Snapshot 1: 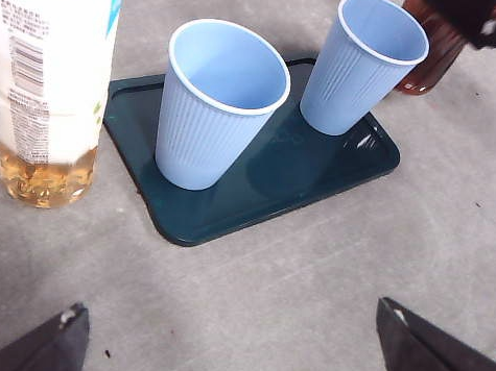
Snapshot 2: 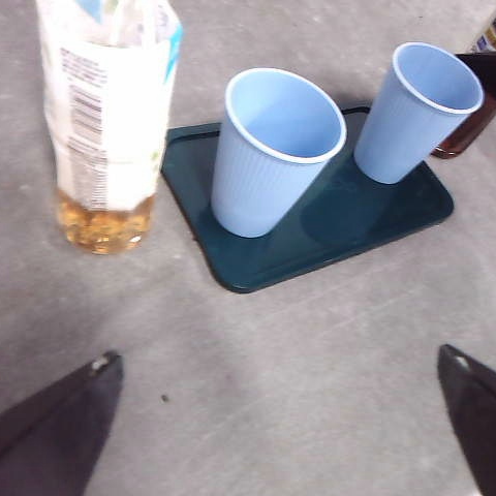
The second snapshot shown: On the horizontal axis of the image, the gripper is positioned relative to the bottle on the right.
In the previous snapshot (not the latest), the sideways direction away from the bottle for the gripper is right.
